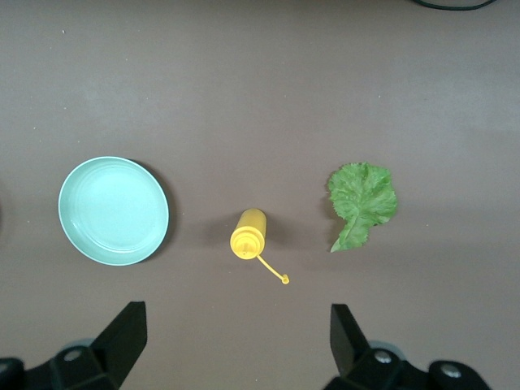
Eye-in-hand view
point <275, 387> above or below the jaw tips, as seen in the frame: below
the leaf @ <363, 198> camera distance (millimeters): 549
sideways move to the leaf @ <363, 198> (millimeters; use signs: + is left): -192
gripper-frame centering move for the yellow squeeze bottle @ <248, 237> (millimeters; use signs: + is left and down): (5, 26)
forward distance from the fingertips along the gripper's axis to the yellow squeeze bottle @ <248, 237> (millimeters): 260
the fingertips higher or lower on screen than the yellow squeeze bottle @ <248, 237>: lower
